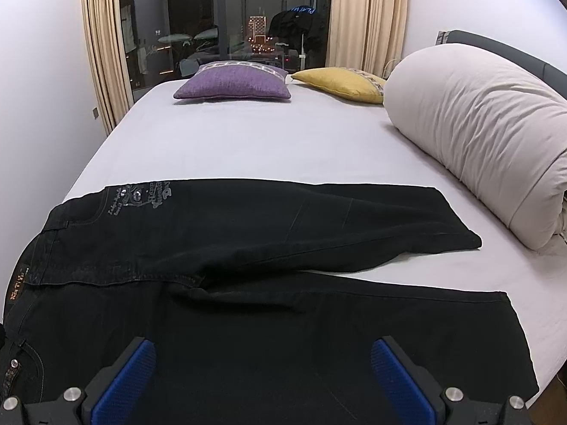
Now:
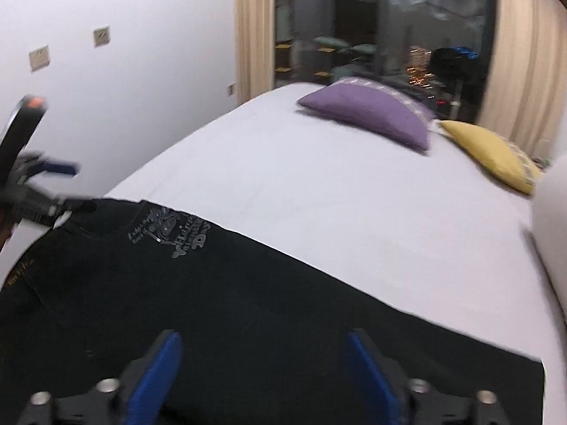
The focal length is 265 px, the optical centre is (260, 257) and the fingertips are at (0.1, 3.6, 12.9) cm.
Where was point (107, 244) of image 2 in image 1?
[94, 224]
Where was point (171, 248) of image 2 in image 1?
[149, 205]
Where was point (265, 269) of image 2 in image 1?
[223, 189]
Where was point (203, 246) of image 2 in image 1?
[171, 194]
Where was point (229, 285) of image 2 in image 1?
[205, 204]
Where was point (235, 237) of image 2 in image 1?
[190, 181]
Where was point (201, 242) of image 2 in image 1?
[168, 193]
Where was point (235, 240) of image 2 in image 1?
[191, 183]
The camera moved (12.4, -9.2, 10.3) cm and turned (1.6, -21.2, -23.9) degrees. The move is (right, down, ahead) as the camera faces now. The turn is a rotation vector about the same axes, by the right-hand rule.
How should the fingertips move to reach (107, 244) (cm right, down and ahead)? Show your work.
Same point in image 1: (94, 224)
Lens distortion: large, but it mostly cancels out here
With the camera's turn undone = (94, 224) rotated by (-1.6, 21.2, 23.9) degrees = (229, 198)
Shift in x = 229 - 107 = 122 px
Pixels from centre = 229 - 260 = -31 px
Depth = (focal length * move right - pixels from centre * move ahead) / shift = (265 * 12.4 - (-31) * 10.3) / 122 = (3286 - (-319.3)) / 122 = 3605.3 / 122 = 29.6 cm
Right of the camera ~ -19.6 cm
Down from the camera ~ -1.6 cm
From the fingertips = (right, down, depth) - fingertips = (-19.6, -1.6, 29.6) - (0.1, 3.6, 12.9) = (-19.7, -5.2, 16.7) cm
Between the fingers? no
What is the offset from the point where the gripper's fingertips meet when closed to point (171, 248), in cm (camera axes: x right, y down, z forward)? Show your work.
Same point in image 1: (149, 205)
Lens distortion: small
With the camera's turn undone = (149, 205) rotated by (-1.6, 21.2, 23.9) degrees = (277, 197)
Shift in x = 277 - 171 = 106 px
Pixels from centre = 277 - 260 = 17 px
Depth = (focal length * move right - pixels from centre * move ahead) / shift = (265 * 12.4 - 17 * 10.3) / 106 = (3286 - 175.1) / 106 = 3110.9 / 106 = 29.3 cm
Right of the camera ~ -10.4 cm
Down from the camera ~ -1.0 cm
From the fingertips = (right, down, depth) - fingertips = (-10.4, -1.0, 29.3) - (0.1, 3.6, 12.9) = (-10.5, -4.6, 16.4) cm
Between the fingers? no
